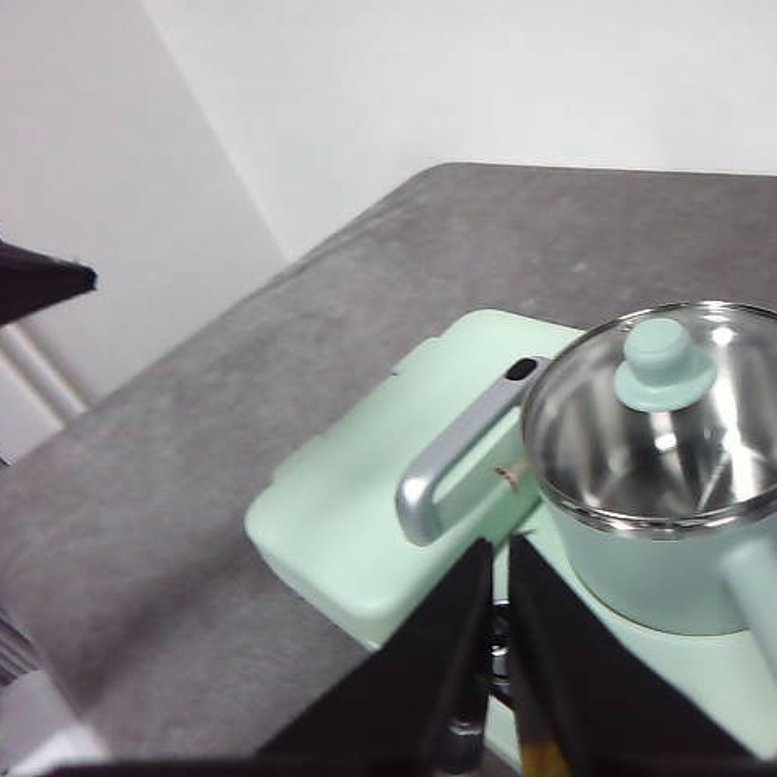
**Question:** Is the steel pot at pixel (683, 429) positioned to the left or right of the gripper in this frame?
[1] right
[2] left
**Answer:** 1

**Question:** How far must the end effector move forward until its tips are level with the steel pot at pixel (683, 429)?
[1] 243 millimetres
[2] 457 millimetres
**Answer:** 1

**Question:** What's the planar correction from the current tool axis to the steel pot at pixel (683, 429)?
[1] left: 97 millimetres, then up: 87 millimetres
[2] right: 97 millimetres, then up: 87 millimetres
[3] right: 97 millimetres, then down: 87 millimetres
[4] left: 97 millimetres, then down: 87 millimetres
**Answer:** 3

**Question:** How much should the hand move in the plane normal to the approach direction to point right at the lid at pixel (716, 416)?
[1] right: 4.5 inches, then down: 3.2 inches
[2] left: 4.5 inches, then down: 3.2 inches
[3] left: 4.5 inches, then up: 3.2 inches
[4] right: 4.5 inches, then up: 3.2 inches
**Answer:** 1

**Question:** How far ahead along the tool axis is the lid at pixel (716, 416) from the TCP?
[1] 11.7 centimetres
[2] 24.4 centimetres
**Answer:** 2

